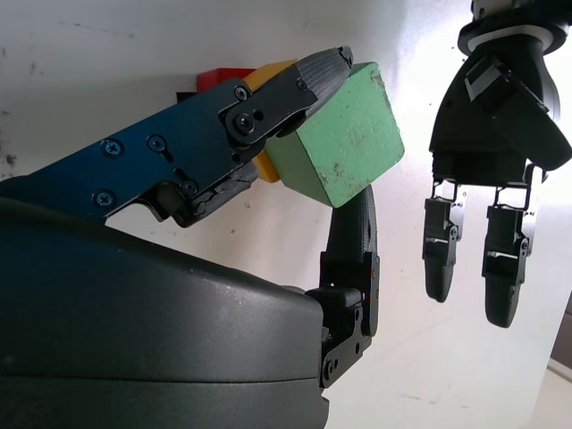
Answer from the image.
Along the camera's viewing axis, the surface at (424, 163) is 367 mm out.
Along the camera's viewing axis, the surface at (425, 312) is 441 mm out.
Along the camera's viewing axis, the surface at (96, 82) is 219 mm out.
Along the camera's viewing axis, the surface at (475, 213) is 429 mm out.
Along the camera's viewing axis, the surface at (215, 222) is 284 mm out.
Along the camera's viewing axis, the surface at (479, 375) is 549 mm out.
